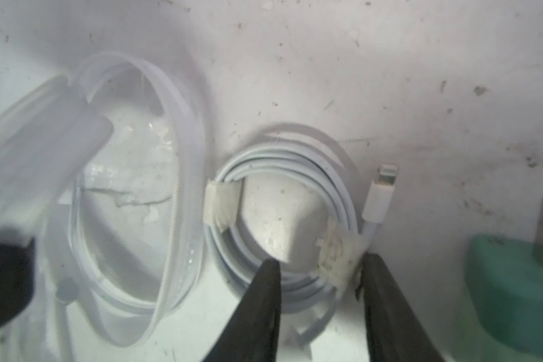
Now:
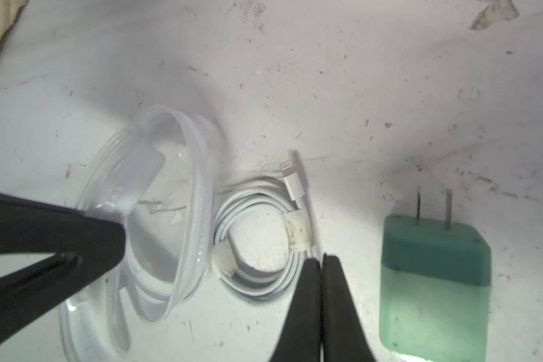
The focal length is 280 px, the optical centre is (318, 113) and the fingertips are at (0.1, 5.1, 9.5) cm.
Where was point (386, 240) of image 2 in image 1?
[481, 282]
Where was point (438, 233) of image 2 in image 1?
out of view
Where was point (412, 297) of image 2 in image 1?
out of view
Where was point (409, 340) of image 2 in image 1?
out of view
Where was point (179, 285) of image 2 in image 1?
[164, 302]
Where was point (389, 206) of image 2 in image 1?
[474, 219]
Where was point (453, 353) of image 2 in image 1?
out of view
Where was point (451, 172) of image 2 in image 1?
out of view
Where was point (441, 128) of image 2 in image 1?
out of view
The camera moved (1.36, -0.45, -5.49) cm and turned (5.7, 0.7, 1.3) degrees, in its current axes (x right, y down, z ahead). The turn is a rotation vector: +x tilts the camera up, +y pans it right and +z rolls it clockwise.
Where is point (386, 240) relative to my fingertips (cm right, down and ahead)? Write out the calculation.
In image 1: (481, 282)
Lens distortion: small
Without the rotation = (481, 282) rotated by (-5.7, -0.7, -1.3) degrees = (492, 317)
Disparity in x = 492 - 386 = 106 px
Pixels from centre = 492 - 318 = 174 px
Depth = (focal length * move right - pixels from centre * move ahead) / disparity = (280 * 1.36 - 174 * (-5.49)) / 106 = (380.8 - (-955.26)) / 106 = 1336.06 / 106 = 12.6 cm
Right of the camera ~ 3.0 cm
Down from the camera ~ 5.3 cm
From the fingertips = (right, down, depth) - fingertips = (3.0, 5.3, 12.6) - (0.1, 5.1, 9.5) = (2.9, 0.2, 3.1) cm
Between the fingers? no
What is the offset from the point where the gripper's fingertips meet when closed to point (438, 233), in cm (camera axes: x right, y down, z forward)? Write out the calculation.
In image 1: out of view, so can't triangulate
Depth ~ 11.6 cm
Right of the camera ~ 5.0 cm
Down from the camera ~ 4.7 cm
From the fingertips = (right, down, depth) - fingertips = (5.0, 4.7, 11.6) - (0.1, 5.1, 9.5) = (4.9, -0.4, 2.1) cm
Between the fingers? no
